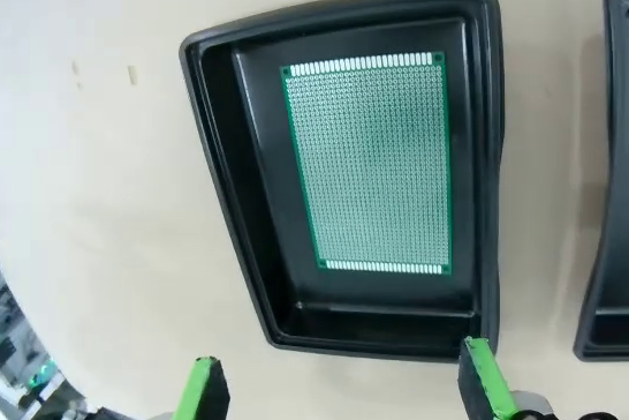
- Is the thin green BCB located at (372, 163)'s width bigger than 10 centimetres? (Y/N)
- N
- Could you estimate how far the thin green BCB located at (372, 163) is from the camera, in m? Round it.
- Close to 0.21 metres.
